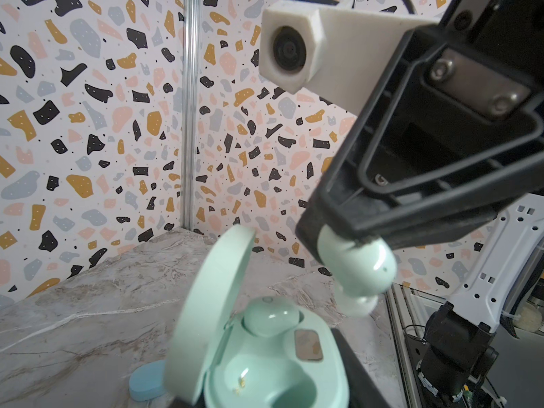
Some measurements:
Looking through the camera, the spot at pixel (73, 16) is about 446 mm away.
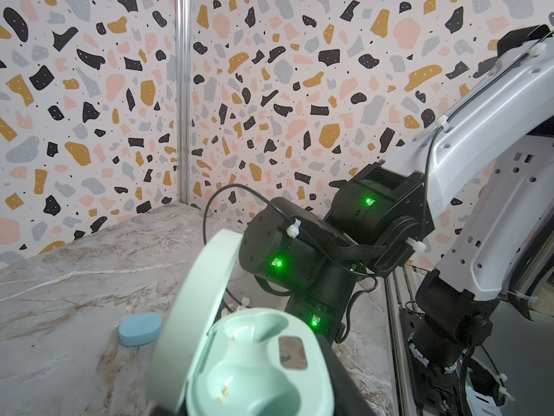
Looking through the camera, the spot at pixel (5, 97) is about 379 mm away.
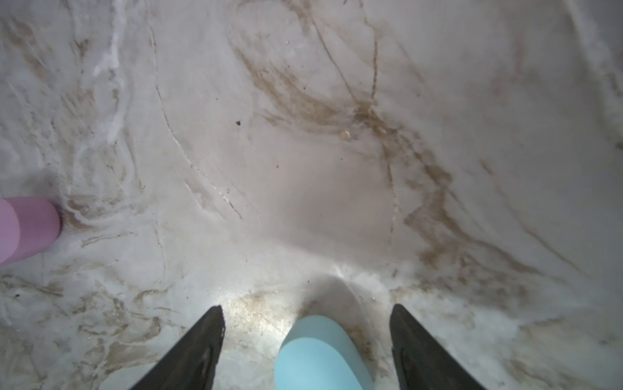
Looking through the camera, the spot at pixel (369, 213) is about 116 mm away.
